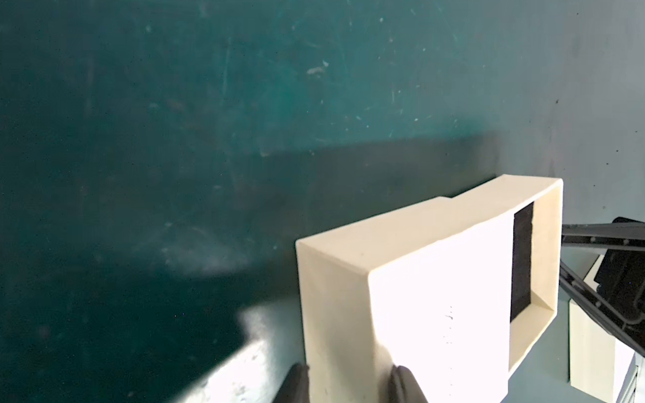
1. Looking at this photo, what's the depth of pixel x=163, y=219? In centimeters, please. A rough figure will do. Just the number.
9
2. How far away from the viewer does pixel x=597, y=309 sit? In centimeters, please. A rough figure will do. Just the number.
18
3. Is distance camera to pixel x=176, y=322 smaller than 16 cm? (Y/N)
Y
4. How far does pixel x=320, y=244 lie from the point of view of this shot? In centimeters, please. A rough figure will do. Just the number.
11
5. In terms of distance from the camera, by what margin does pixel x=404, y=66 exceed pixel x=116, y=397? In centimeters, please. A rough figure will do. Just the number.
4
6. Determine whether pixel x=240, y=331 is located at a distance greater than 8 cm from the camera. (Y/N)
Y
